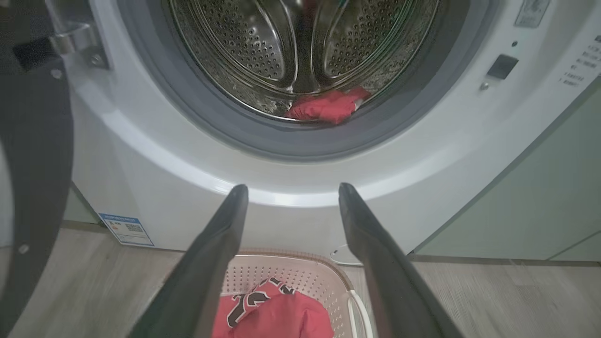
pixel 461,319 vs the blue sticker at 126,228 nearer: The blue sticker at 126,228.
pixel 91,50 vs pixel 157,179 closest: Pixel 91,50.
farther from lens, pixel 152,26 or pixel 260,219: Pixel 260,219.
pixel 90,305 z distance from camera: 42.7 cm.
